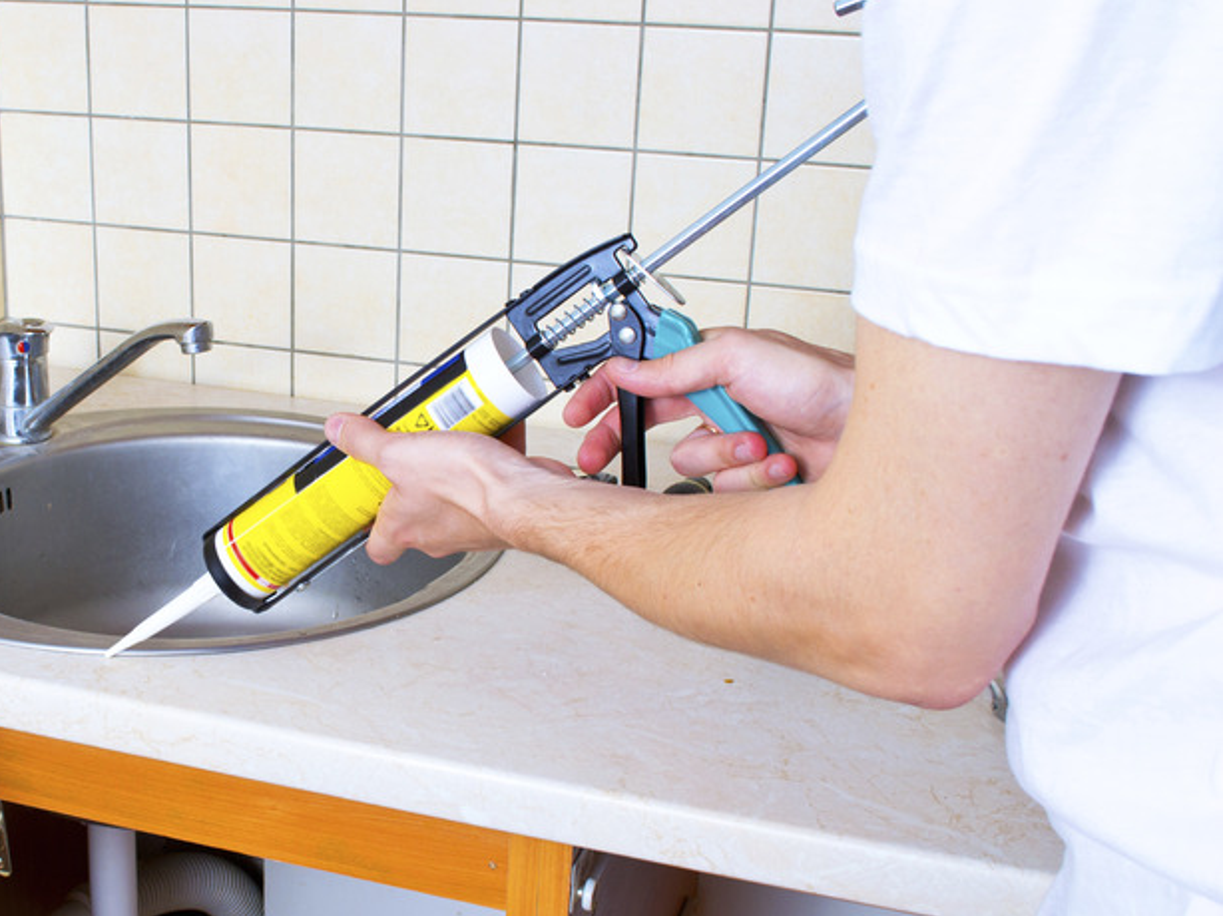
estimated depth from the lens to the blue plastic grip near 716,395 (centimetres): 126.2
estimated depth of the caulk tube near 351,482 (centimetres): 125.6
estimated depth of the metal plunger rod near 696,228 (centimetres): 123.0
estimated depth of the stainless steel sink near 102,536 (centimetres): 165.3
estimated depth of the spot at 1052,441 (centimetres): 88.1
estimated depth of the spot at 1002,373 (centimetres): 87.2
